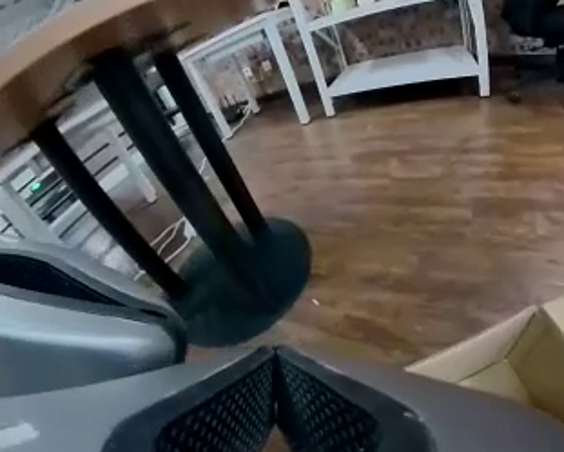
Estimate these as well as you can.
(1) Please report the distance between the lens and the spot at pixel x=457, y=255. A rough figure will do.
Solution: Roughly 671 millimetres from the viewpoint.
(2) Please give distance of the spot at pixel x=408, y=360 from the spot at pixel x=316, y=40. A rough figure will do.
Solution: About 2238 millimetres, straight-line.
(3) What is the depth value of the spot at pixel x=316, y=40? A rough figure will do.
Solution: I'd say 1899 millimetres.
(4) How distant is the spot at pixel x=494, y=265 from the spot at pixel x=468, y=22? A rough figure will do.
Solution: About 1796 millimetres, straight-line.
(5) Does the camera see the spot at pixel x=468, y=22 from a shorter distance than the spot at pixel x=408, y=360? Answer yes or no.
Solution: No
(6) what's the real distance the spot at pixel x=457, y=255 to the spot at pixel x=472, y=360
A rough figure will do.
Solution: Estimated: 355 millimetres.
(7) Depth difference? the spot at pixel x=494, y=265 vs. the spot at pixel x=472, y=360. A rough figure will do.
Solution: The spot at pixel x=494, y=265 is 213 millimetres farther back.
